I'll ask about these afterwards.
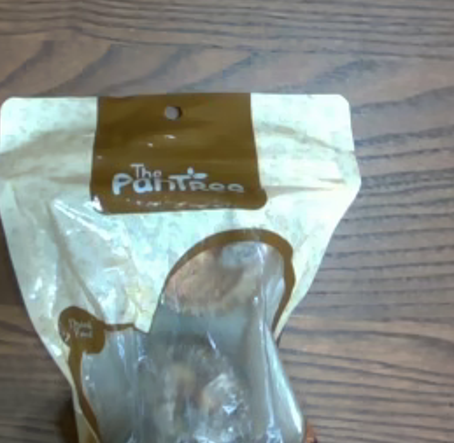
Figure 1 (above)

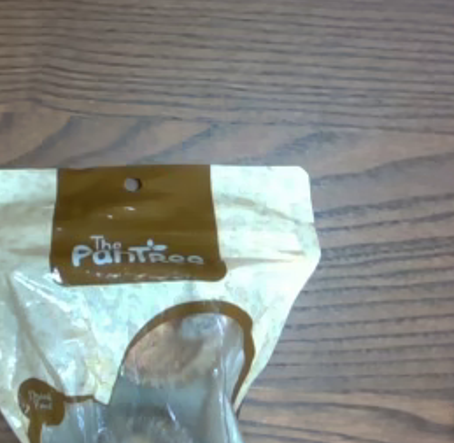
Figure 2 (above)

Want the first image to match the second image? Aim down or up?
up
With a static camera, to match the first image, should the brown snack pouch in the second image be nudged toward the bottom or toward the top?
toward the top
